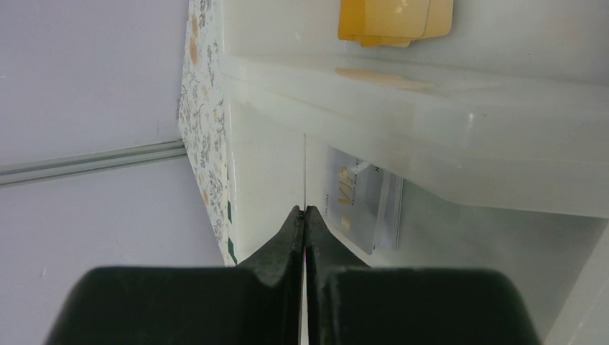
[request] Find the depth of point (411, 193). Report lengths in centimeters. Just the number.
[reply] 16.9
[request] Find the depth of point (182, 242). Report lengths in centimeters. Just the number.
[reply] 64.3
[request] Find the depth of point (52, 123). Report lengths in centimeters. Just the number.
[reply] 52.3
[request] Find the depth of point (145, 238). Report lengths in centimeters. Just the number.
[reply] 61.7
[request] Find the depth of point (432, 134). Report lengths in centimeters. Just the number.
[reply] 6.8
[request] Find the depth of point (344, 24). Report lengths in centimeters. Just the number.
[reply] 17.5
